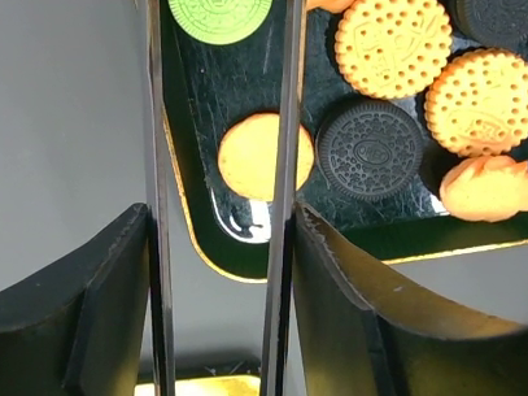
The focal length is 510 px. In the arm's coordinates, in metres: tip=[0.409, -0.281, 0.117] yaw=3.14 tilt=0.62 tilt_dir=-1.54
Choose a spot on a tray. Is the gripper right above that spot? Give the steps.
Tray: at (214, 85)
Where the gripper would land: (226, 145)
Error right in the picture: about -0.006 m
Error up in the picture: about 0.027 m
Picture right, in the arm's axes = (cos(yaw), sin(yaw)) = (cos(3.14), sin(3.14)) = (-1.000, 0.002)
Picture up, in the arm's axes = (-sin(yaw), cos(yaw)) = (-0.002, -1.000)
Move = error right * picture right + error up * picture up = -0.006 * (-1.000, 0.002) + 0.027 * (-0.002, -1.000) = (0.006, -0.027) m
New position = tip + move = (0.409, -0.281) + (0.006, -0.027) = (0.415, -0.308) m
Length of the move = sqrt(0.006^2 + (-0.027)^2) = 0.028 m
Lined up (within 0.02 m)? 0.028 >= 0.02, so no
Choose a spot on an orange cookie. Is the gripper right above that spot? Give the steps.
Orange cookie: at (393, 44)
Where the gripper would land: (226, 145)
Error right in the picture: about 0.070 m
Error up in the picture: about 0.045 m
Picture right, in the arm's axes = (cos(yaw), sin(yaw)) = (cos(3.14), sin(3.14)) = (-1.000, 0.002)
Picture up, in the arm's axes = (-sin(yaw), cos(yaw)) = (-0.002, -1.000)
Move = error right * picture right + error up * picture up = 0.070 * (-1.000, 0.002) + 0.045 * (-0.002, -1.000) = (-0.070, -0.045) m
New position = tip + move = (0.409, -0.281) + (-0.070, -0.045) = (0.339, -0.326) m
Length of the move = sqrt((-0.070)^2 + (-0.045)^2) = 0.083 m
Lined up (within 0.02 m)? 0.083 >= 0.02, so no
